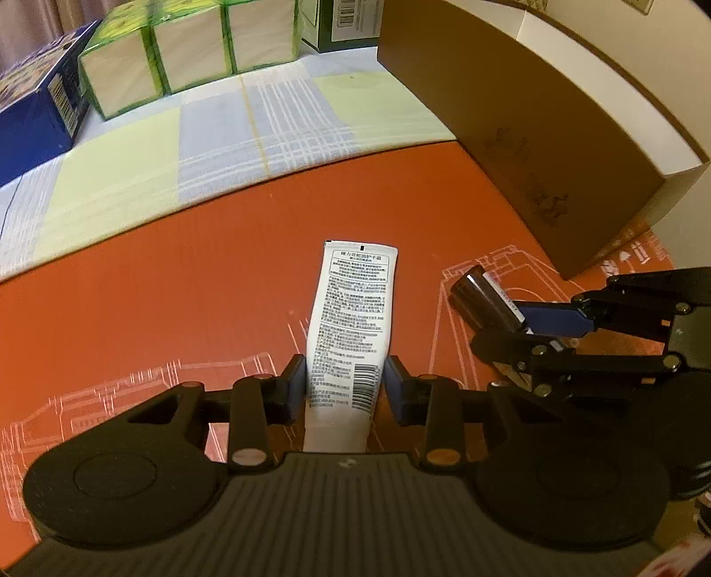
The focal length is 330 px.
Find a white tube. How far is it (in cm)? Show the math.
Pixel: (349, 327)
Edge pixels: (307, 344), (386, 352)
Size in the image = √((386 − 307)² + (352 − 344)²) = 79 px
Actual size ≈ 3.9 cm
Depth = focal length × actual size ÷ size in the image = 330 × 3.9 ÷ 79 = 16.3 cm
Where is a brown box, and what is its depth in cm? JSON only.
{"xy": [591, 161], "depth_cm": 15.5}
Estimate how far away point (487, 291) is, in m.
0.17
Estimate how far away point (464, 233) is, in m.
0.23
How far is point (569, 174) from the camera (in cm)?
17.6
